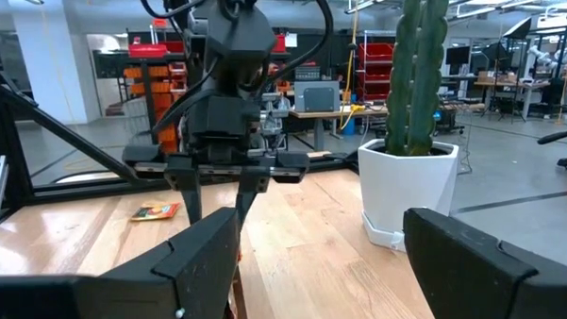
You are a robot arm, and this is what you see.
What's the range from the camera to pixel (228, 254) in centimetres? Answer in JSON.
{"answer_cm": 9.0}
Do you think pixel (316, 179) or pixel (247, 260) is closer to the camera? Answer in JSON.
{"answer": "pixel (247, 260)"}
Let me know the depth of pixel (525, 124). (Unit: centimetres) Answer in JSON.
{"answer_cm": 519.0}
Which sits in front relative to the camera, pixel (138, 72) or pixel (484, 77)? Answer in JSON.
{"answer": "pixel (138, 72)"}
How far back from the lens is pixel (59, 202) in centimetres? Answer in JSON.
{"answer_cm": 63.1}
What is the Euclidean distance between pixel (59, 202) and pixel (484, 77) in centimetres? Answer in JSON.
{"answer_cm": 561.0}
